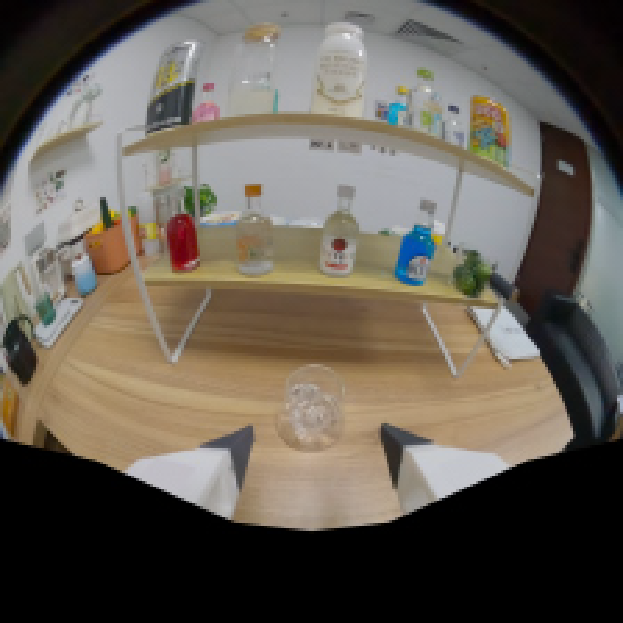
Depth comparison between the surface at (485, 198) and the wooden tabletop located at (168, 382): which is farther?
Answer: The surface at (485, 198).
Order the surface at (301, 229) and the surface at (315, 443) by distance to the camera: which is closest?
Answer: The surface at (315, 443).
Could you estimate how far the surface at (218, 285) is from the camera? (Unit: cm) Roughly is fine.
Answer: 25 centimeters.
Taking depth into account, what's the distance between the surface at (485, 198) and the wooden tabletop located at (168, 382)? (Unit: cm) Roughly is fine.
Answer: 268 centimeters.
